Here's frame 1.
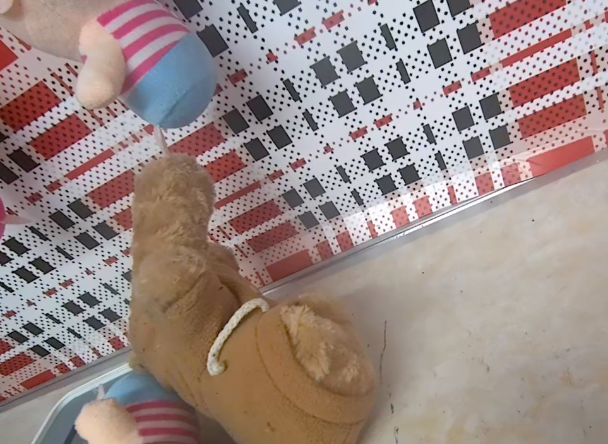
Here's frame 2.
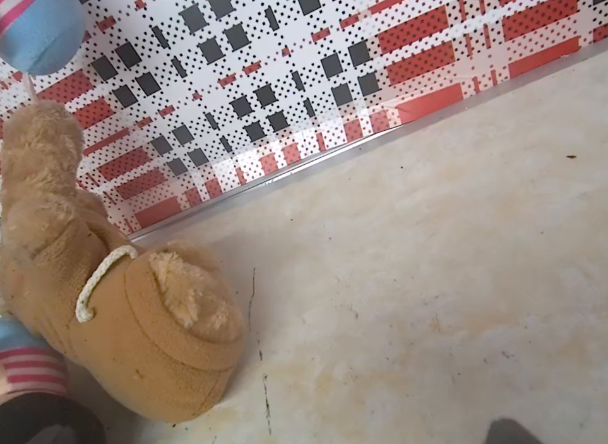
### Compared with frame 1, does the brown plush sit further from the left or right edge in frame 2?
Right.

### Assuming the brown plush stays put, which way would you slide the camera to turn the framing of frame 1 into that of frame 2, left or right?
Right.

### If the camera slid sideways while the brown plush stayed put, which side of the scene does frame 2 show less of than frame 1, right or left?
Left.

